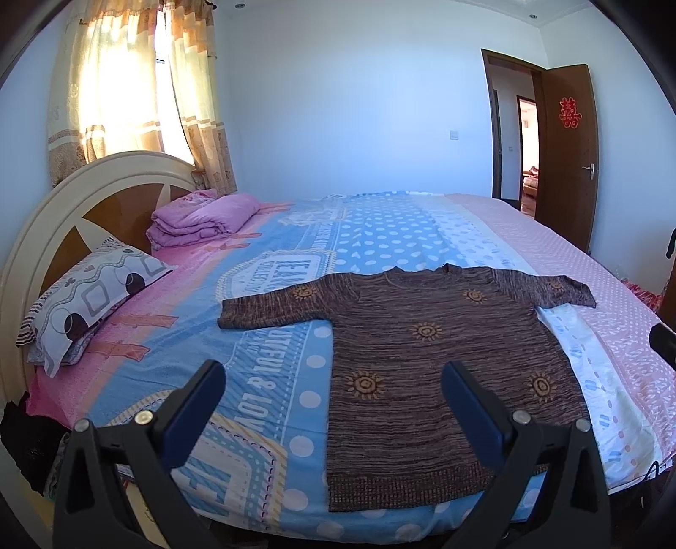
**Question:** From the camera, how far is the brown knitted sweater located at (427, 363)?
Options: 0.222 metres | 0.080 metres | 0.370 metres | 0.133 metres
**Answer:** 0.370 metres

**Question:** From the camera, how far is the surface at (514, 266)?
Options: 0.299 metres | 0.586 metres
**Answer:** 0.586 metres

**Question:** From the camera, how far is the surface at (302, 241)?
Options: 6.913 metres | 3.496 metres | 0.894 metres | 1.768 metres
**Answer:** 0.894 metres

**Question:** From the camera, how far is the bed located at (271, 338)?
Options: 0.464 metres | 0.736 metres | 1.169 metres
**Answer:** 0.464 metres

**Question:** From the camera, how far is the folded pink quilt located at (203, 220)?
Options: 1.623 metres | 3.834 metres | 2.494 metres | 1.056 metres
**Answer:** 1.056 metres

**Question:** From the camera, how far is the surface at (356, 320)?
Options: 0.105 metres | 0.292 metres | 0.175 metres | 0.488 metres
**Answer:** 0.488 metres

